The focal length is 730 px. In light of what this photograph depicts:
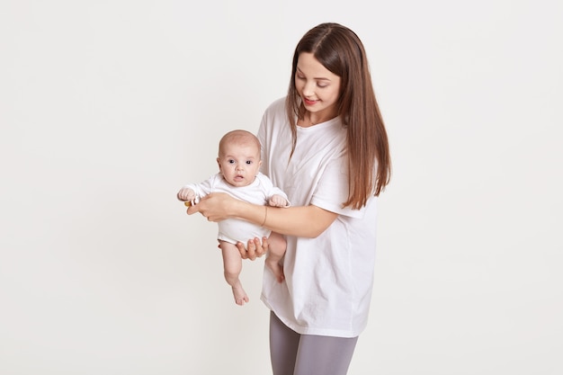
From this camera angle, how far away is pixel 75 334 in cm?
400

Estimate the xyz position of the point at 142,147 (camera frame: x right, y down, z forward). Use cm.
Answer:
(-72, -21, 378)

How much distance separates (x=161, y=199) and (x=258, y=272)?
25.9 inches

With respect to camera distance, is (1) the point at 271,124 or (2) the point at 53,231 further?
(2) the point at 53,231

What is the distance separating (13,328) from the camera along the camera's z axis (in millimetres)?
3988

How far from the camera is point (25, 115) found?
3797 millimetres

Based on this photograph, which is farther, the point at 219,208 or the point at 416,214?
the point at 416,214

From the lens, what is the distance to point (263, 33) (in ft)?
12.0

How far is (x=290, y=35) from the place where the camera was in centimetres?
369

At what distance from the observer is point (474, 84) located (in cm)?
397

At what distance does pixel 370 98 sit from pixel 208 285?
186 centimetres

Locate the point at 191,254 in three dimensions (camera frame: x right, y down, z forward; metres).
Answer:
(-0.48, 0.36, 3.91)

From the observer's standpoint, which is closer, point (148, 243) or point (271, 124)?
point (271, 124)

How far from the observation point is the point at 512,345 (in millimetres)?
4203

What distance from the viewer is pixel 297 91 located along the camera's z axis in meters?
2.59

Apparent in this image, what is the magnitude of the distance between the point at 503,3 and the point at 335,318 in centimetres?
221

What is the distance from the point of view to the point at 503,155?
405 cm

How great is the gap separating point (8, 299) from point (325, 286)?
2.16 metres

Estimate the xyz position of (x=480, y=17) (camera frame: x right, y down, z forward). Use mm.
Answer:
(1069, -912, 3924)

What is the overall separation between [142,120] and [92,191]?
464mm

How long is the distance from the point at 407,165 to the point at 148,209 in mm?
1415
